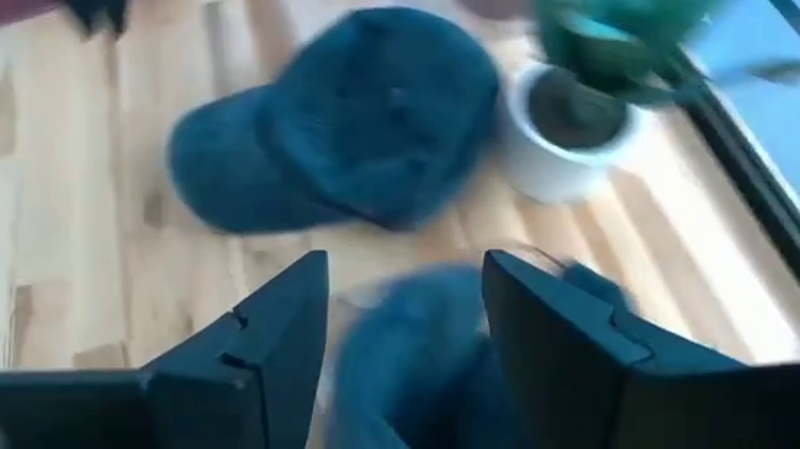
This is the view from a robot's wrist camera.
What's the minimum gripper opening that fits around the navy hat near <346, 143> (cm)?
15.8
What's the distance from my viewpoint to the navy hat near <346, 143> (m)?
0.369
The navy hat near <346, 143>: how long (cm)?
24.9
